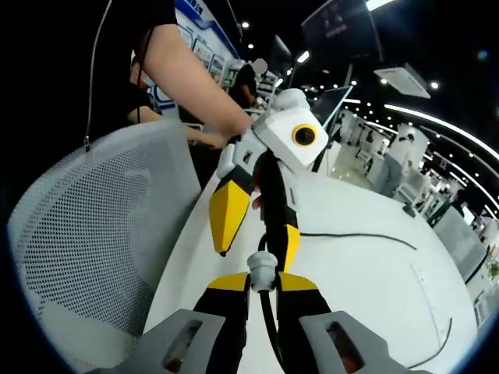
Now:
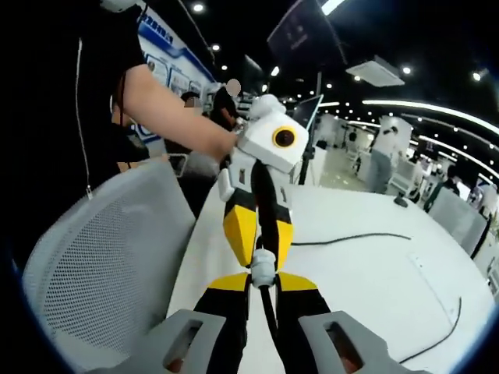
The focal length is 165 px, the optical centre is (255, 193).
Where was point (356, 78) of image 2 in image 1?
[383, 81]
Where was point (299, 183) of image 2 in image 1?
[311, 171]
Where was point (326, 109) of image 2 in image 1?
[346, 105]
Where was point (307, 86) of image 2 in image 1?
[333, 79]
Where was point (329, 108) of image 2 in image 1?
[349, 105]
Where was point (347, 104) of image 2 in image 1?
[368, 104]
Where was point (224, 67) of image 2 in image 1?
[250, 45]
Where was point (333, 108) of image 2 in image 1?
[353, 105]
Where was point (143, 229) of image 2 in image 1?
[143, 192]
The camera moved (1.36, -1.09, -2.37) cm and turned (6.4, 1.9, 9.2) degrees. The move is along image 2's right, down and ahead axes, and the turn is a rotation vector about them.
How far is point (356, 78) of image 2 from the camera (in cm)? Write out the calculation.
In image 1: (383, 81)
Lens distortion: too large to triangulate
Depth ≈ 310.7 cm
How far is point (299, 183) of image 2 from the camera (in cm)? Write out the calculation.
In image 1: (311, 171)
Lens distortion: small
With the camera's turn undone = (311, 171) rotated by (-6.4, -1.9, -9.2) degrees = (302, 182)
Disparity in x = 302 − 299 = 3 px, too small to triangulate
Depth ≈ 84.5 cm
